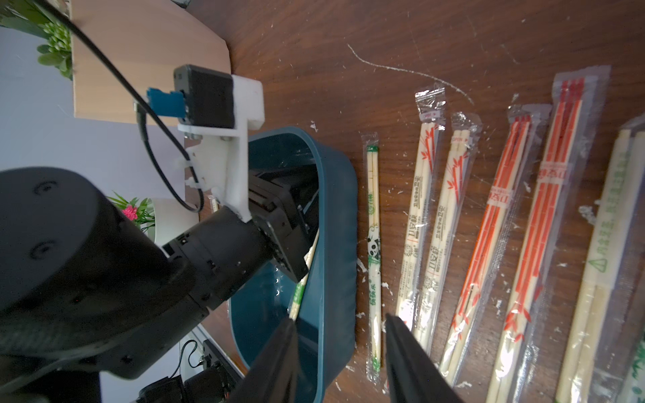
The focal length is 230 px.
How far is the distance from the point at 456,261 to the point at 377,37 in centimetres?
20.5

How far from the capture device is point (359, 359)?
233mm

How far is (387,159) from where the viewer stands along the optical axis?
0.212 m

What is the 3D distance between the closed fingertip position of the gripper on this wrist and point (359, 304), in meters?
0.152

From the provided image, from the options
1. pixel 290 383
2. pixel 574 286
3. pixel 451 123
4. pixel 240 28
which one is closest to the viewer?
pixel 290 383

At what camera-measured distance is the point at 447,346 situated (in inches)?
6.87

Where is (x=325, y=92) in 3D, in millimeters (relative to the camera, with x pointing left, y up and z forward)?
(4, 123, 266)

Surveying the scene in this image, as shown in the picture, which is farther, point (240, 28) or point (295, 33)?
point (240, 28)

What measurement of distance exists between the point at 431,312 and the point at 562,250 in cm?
9.3

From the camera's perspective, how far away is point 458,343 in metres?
0.169

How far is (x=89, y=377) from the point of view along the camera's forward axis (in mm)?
135

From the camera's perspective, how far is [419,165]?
0.190 meters

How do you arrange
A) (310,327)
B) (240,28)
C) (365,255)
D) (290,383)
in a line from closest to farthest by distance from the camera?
(290,383) → (365,255) → (310,327) → (240,28)

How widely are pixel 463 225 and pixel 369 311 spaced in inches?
4.56

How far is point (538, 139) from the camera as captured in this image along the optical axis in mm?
141

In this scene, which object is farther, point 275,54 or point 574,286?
point 275,54

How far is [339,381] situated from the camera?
25.2cm

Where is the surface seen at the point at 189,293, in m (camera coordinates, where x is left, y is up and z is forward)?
(0.091, -0.054, 0.148)

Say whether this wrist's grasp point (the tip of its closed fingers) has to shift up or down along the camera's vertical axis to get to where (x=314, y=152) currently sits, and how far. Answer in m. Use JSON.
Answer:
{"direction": "up", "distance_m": 0.090}

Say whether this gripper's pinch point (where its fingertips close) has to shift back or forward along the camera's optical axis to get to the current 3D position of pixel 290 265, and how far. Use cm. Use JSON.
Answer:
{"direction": "forward", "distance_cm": 8.4}

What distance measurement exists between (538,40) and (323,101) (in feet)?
0.615

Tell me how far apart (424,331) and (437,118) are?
163 millimetres

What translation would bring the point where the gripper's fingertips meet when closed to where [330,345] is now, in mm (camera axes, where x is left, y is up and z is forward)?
(3, -61, 98)

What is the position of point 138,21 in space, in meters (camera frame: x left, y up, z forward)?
(0.243, 0.217, 0.288)

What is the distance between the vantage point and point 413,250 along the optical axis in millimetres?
193

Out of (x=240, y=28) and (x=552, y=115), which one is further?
(x=240, y=28)

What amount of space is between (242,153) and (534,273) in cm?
20.3
